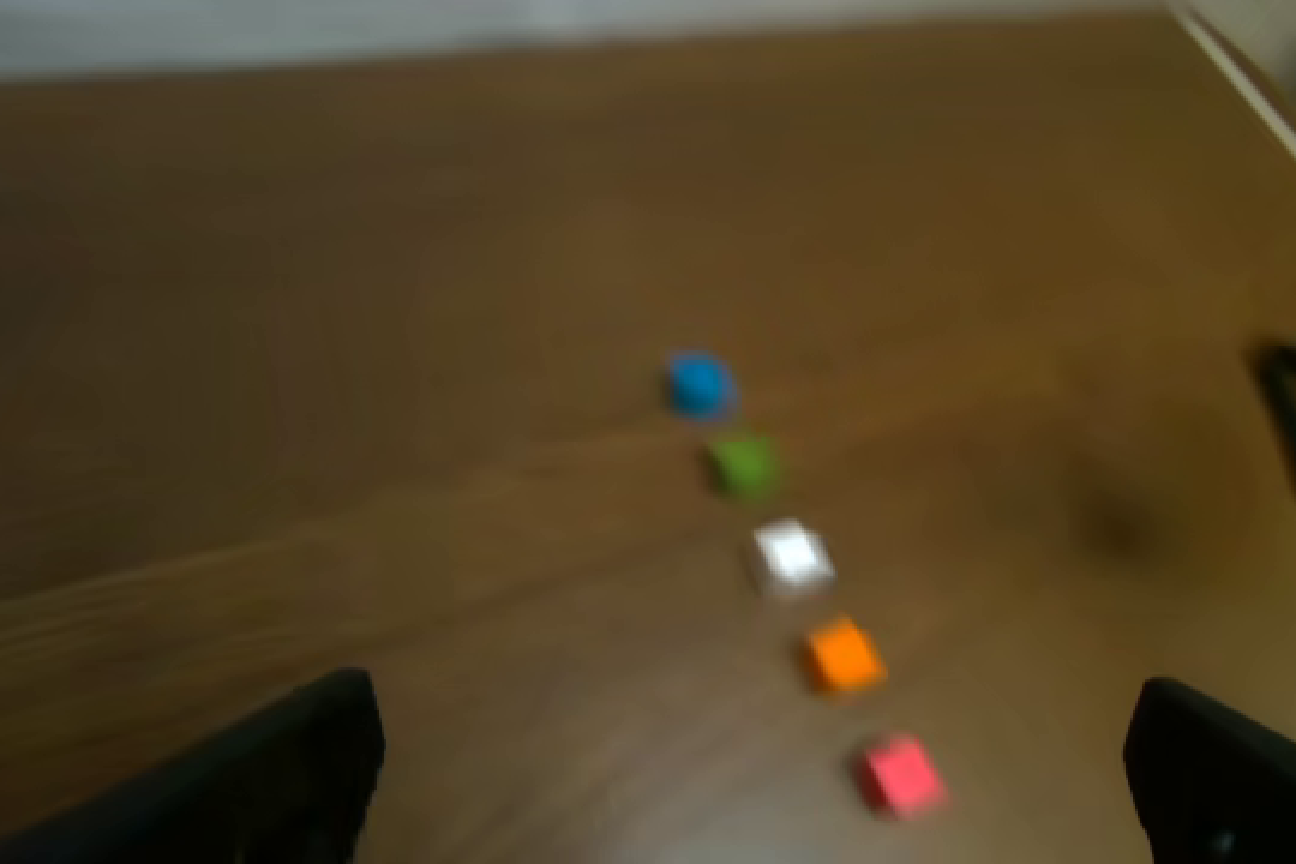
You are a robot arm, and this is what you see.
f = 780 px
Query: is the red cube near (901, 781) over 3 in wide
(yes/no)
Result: no
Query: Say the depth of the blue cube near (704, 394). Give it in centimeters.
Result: 46.3 cm
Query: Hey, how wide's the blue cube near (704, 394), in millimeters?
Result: 38 mm
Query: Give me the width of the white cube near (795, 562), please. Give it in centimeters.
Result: 3.7 cm
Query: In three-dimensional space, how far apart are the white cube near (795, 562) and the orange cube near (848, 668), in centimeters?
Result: 6.2 cm
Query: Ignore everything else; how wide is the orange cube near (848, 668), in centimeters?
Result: 3.4 cm
